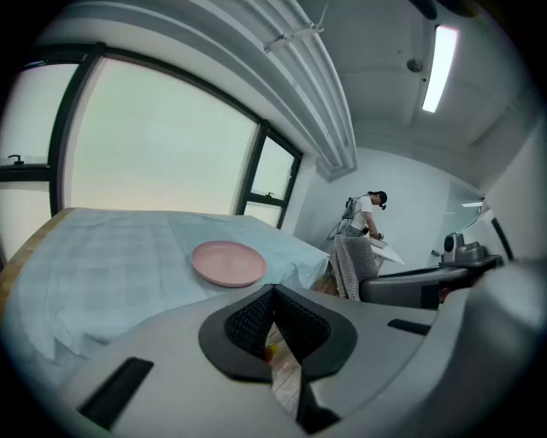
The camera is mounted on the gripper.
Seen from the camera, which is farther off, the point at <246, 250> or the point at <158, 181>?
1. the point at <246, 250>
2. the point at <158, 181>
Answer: 2.
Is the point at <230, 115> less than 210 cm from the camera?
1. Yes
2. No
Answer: 1.
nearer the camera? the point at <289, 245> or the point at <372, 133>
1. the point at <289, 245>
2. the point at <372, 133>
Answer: 1.
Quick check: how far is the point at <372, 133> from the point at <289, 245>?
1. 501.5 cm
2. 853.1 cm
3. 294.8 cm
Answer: 3.
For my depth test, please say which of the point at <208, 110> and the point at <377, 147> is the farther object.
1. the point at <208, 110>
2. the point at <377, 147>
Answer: 2.
